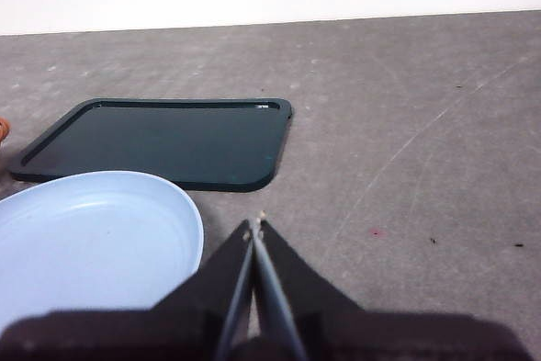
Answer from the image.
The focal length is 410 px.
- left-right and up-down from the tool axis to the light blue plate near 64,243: Left by 14.8 centimeters and down by 11.3 centimeters
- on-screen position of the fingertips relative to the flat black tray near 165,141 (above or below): Below
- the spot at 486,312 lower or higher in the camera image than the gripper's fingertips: Lower
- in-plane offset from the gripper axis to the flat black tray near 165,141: Left by 9.2 centimeters and down by 7.4 centimeters
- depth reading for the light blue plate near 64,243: 32.4 centimeters
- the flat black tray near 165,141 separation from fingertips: 32.1 centimeters
